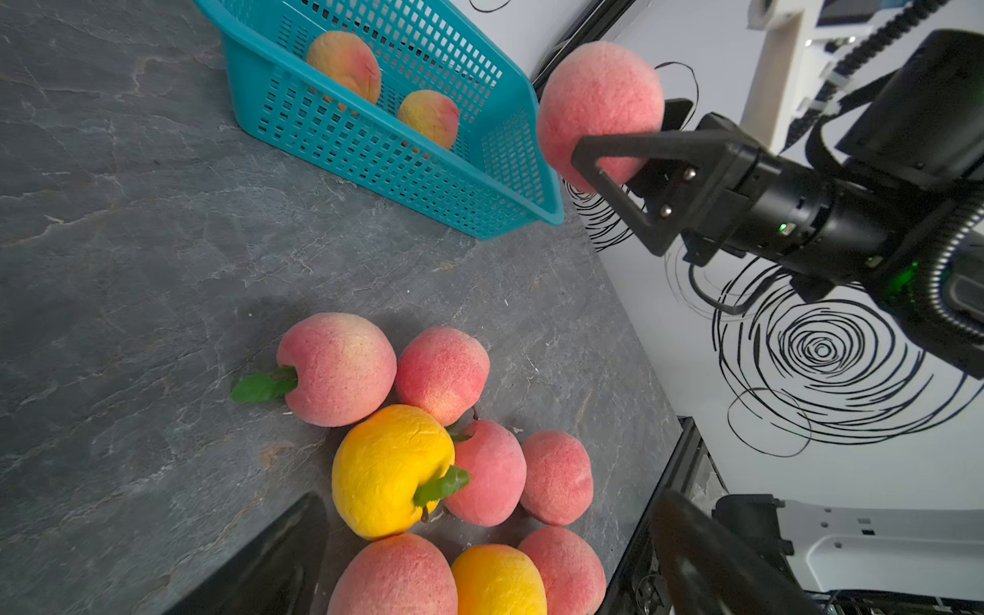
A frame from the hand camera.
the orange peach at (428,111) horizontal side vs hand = left
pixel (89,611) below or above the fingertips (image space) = below
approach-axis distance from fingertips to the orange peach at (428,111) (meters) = 0.374
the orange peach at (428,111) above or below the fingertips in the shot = above
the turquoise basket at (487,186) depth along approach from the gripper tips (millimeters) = 285
